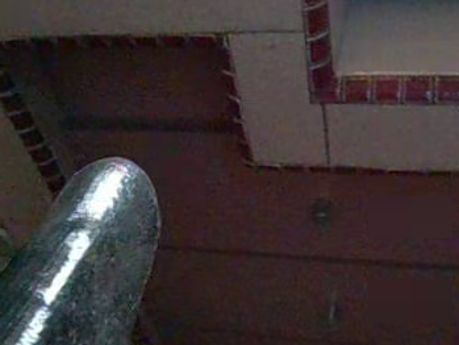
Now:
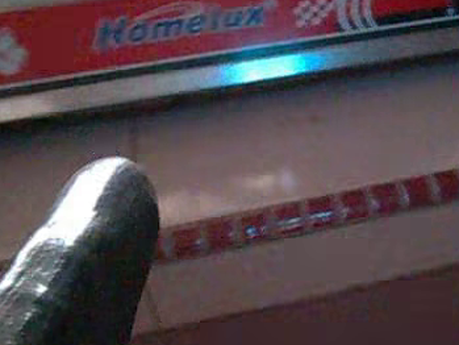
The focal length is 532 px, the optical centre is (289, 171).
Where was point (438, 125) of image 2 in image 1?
out of view
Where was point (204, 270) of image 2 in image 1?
out of view
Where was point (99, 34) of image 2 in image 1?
out of view
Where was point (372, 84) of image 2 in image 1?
out of view
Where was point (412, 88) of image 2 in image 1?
out of view
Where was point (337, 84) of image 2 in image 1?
out of view
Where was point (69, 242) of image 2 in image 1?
on the gripper
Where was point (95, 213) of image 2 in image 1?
on the gripper
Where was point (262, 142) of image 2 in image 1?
out of view
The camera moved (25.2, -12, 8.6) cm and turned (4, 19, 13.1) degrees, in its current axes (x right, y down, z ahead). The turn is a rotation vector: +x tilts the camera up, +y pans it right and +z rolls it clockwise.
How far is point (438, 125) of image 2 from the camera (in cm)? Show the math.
In image 1: out of view, so can't triangulate
Depth by eye: about 34.5 cm
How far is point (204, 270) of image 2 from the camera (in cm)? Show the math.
In image 1: out of view, so can't triangulate
Depth by eye: about 29.5 cm
